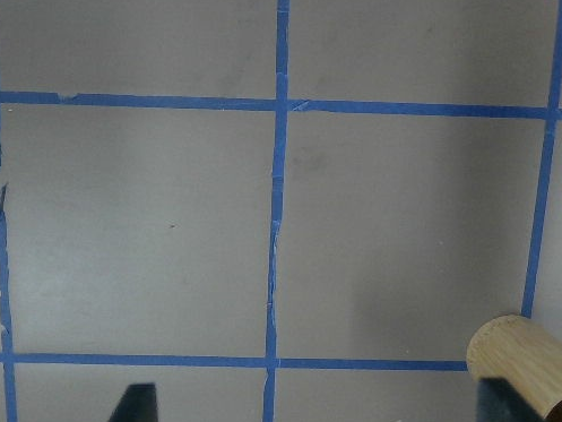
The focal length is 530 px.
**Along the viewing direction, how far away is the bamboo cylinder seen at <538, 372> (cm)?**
Close to 40.7 cm.

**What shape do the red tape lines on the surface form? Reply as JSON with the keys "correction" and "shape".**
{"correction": "the tape lines are blue, not red", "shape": "grid"}

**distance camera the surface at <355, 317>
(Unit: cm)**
About 49.5 cm from the camera.

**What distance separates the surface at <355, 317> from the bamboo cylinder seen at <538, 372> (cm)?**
Roughly 15.7 cm in a straight line.

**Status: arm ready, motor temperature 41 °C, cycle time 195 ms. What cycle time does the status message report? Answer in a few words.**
195 ms

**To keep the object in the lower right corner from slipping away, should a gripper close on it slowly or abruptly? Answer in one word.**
Slowly

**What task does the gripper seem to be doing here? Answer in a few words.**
Picking up or placing a tan cylinder

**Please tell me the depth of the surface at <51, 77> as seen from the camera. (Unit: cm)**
It's roughly 44.2 cm from the lens.

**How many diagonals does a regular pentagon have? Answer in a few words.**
Five diagonals

